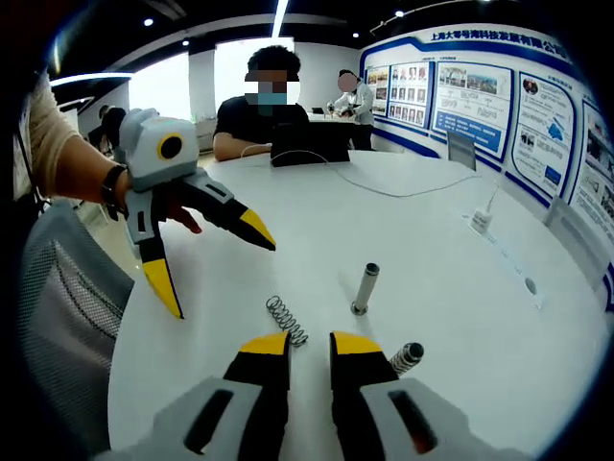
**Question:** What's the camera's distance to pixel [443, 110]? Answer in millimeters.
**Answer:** 1752

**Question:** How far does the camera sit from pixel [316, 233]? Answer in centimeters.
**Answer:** 28.0

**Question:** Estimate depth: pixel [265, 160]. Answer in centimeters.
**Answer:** 55.9

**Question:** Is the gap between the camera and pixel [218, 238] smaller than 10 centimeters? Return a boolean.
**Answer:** False

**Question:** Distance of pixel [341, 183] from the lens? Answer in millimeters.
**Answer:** 425

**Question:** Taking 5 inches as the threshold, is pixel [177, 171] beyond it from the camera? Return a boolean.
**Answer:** True

